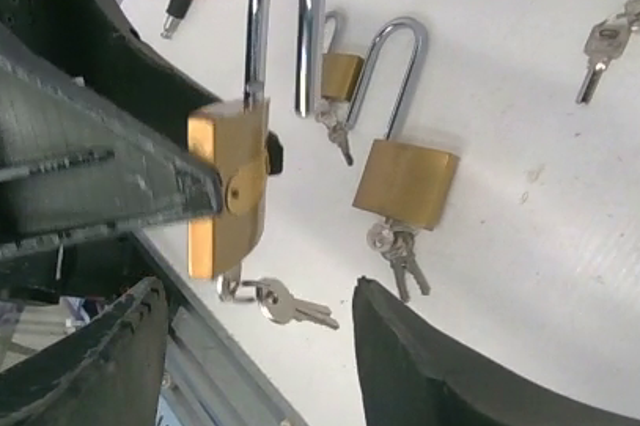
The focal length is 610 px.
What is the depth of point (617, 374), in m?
0.27
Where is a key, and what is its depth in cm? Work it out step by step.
Location: (607, 38)
Edge pixels: (581, 102), (618, 16)
Size in pixels = √((618 − 581)² + (102 − 16)²) = 94 px
Real size ≈ 4.3 cm
Distance from the camera = focal length × real size ÷ size in pixels = 610 × 4.3 ÷ 94 = 27.9 cm
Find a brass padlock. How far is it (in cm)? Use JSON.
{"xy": [227, 132], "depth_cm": 18.3}
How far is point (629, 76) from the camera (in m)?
0.29
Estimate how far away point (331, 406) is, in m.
0.38
